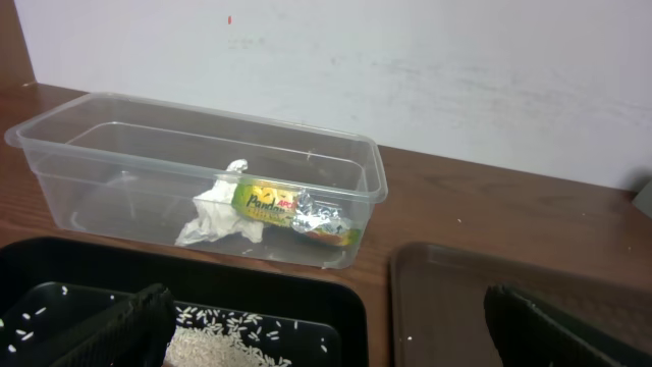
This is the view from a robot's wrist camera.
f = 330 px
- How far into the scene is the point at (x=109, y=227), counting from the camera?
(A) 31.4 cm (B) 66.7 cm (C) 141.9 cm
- A
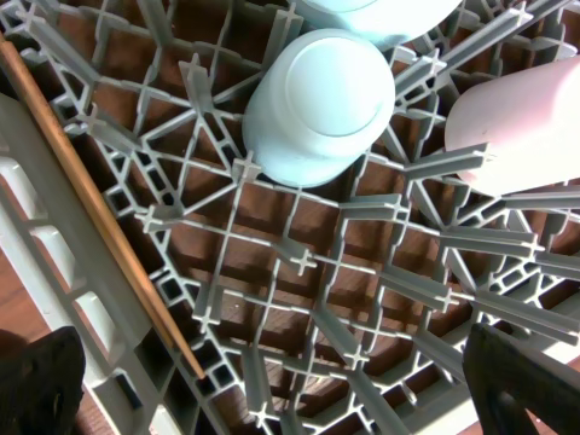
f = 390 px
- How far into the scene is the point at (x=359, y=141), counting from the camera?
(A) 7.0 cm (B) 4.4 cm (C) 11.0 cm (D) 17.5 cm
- D
